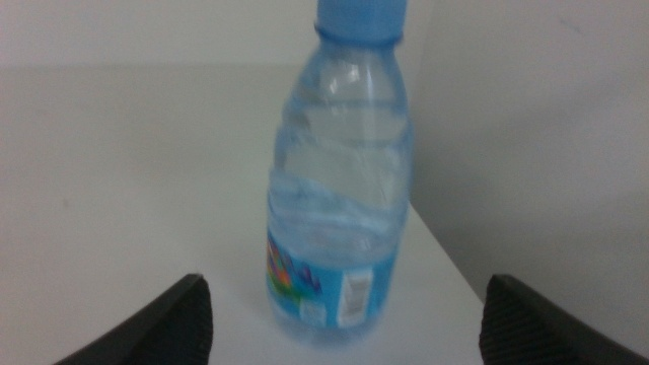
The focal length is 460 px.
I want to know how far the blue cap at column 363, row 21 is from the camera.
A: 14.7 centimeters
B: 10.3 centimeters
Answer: A
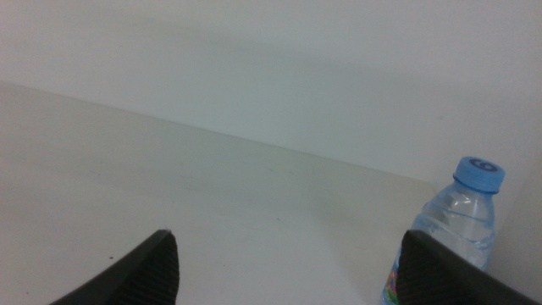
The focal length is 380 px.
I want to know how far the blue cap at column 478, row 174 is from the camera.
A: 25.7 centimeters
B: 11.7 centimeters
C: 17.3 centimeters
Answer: A
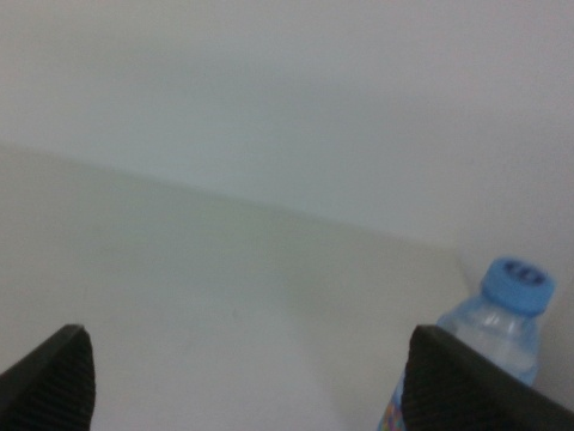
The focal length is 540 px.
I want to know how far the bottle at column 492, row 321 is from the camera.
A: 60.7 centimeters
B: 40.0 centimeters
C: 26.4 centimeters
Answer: C
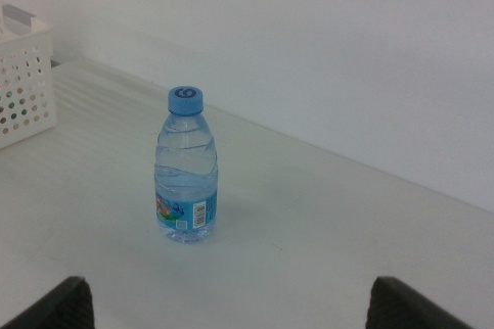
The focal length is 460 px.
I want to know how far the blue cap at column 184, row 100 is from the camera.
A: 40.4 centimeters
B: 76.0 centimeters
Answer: A
